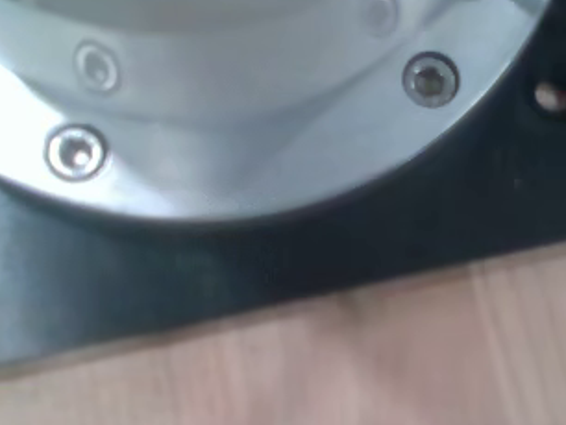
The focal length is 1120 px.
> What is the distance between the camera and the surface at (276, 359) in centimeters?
18 centimeters
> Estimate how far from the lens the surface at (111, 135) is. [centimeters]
14 centimeters
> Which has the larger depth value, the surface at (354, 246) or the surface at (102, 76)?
The surface at (354, 246)
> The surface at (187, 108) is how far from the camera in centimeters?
13 centimeters
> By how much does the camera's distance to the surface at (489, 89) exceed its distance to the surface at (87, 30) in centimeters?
6 centimeters
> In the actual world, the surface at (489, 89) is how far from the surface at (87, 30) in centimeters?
8 centimeters
